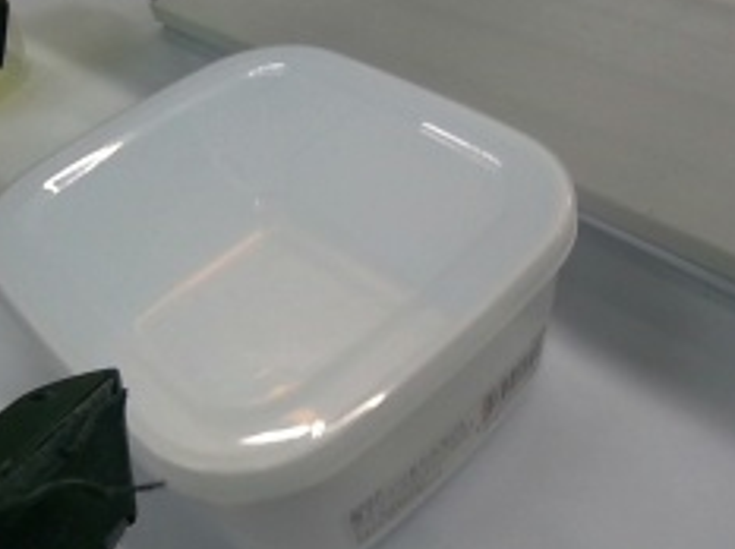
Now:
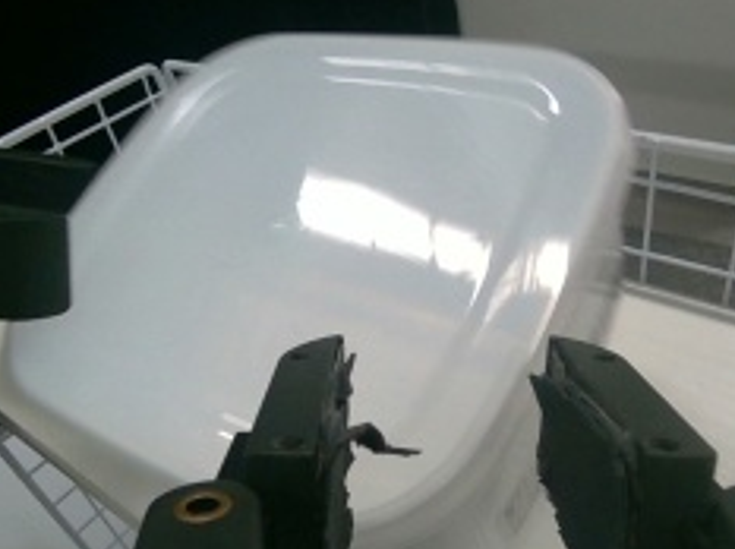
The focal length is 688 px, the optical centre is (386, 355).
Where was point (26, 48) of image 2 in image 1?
out of view
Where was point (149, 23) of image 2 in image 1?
out of view
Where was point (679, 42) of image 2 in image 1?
out of view
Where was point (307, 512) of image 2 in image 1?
on the gripper
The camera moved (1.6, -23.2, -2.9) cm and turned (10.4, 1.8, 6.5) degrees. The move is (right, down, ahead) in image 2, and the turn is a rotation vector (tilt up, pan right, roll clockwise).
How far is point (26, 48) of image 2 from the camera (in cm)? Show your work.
Match in image 1: out of view, so can't triangulate
Depth by eye ≈ 95.6 cm
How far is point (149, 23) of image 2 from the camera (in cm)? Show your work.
Match in image 1: out of view, so can't triangulate
Depth by eye ≈ 107.7 cm
